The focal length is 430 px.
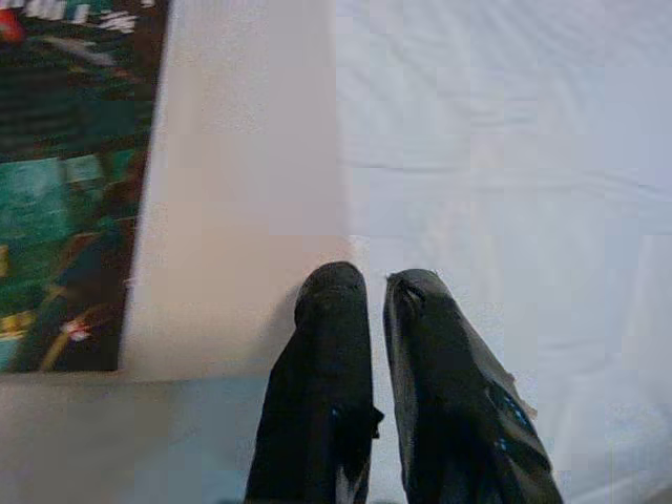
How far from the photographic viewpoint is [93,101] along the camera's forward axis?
13.7 centimetres

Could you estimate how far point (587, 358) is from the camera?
0.210 m

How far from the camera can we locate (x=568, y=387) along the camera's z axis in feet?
0.656

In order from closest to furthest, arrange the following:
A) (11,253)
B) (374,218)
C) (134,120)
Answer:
(11,253) → (134,120) → (374,218)

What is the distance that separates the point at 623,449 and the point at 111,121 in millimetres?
267

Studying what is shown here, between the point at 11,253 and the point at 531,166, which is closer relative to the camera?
the point at 11,253

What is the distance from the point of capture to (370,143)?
19.9cm

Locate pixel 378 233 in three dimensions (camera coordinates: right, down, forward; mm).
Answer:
(16, -8, 181)

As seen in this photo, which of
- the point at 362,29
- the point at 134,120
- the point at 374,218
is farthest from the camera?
the point at 362,29

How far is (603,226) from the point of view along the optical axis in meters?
0.248

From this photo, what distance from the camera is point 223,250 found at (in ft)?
0.450

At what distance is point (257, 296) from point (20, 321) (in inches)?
2.42

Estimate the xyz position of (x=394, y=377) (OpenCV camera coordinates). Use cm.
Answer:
(1.1, 2.4, 8.4)

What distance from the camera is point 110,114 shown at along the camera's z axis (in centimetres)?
13.8

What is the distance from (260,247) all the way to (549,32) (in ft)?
0.937

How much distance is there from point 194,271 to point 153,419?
43 mm

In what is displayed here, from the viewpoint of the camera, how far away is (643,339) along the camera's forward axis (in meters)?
0.232

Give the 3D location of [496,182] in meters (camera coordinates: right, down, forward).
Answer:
(0.082, -0.037, 0.225)

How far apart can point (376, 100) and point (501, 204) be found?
83mm

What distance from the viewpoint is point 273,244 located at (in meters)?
0.146

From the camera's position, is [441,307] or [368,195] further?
[368,195]

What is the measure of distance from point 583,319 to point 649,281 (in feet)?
0.222
